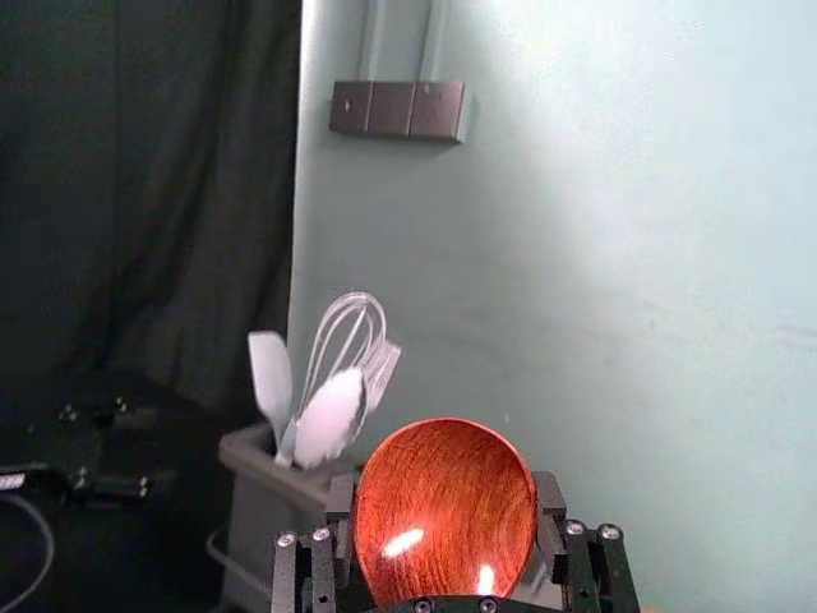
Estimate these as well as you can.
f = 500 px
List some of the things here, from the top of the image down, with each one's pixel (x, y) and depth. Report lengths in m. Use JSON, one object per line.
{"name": "brown wall switch plate", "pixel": [391, 106], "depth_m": 0.856}
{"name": "brown wall switch plate", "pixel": [441, 109], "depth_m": 0.812}
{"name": "brown wall switch plate", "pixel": [350, 111], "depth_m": 0.897}
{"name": "black curtain", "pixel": [147, 147], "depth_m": 0.794}
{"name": "white spatula", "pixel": [272, 379], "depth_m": 0.363}
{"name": "white spoon", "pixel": [332, 418], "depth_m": 0.306}
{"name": "gray plastic bin", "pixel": [269, 499], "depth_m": 0.331}

